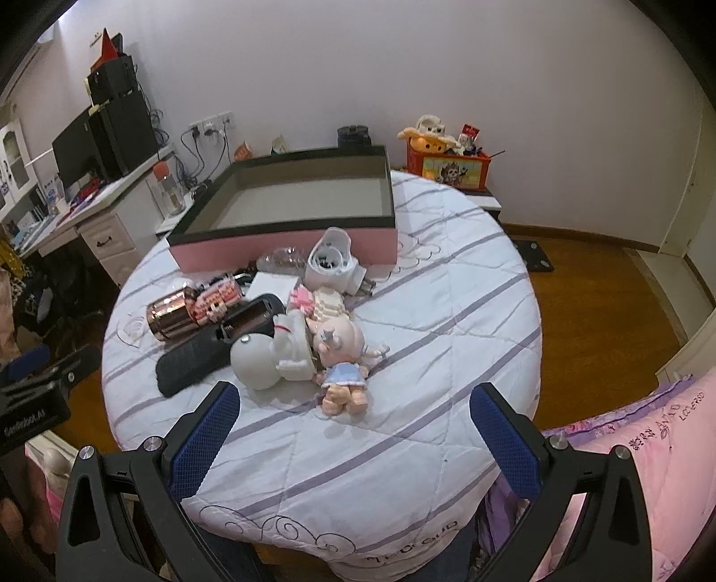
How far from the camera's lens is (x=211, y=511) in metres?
0.146

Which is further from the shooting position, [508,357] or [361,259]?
[361,259]

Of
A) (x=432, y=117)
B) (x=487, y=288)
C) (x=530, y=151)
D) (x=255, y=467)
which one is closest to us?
(x=255, y=467)

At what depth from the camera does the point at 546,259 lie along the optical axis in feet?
4.209

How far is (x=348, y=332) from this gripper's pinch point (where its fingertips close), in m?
0.081

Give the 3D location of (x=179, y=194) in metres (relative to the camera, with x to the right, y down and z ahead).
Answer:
(-0.783, -0.504, 0.992)

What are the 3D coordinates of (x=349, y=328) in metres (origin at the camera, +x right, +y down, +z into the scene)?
(-0.003, 0.017, 0.211)

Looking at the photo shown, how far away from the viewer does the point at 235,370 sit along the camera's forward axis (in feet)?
0.635

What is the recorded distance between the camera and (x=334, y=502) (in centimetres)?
15.4

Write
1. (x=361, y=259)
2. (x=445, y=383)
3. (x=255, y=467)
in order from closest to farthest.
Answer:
(x=255, y=467)
(x=445, y=383)
(x=361, y=259)

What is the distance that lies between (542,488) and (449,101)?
133.4 centimetres

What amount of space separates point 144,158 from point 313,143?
2.633 ft

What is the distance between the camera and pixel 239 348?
0.633 feet

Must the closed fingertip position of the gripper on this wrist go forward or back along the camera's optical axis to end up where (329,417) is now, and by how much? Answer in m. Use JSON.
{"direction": "forward", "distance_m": 0.065}

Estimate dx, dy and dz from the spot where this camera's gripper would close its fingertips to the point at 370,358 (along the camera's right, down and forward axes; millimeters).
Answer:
(13, 6, 96)

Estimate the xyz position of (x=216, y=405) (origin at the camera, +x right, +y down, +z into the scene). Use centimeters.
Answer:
(-5.0, 3.6, 8.8)

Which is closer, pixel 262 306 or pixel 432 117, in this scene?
pixel 262 306

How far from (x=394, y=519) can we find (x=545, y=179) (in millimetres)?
1672

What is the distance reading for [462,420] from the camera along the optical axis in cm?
18.3

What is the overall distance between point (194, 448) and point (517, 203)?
169.2cm

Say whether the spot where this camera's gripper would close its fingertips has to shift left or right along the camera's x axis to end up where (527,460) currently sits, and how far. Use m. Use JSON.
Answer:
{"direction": "right", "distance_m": 0.051}

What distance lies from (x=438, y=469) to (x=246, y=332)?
18.9 centimetres

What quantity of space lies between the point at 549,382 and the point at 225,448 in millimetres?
1126

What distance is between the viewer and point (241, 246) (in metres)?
0.288

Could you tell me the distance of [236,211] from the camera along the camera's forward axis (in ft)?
1.322

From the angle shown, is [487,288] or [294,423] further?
[487,288]

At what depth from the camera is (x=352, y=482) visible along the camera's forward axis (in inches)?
6.36
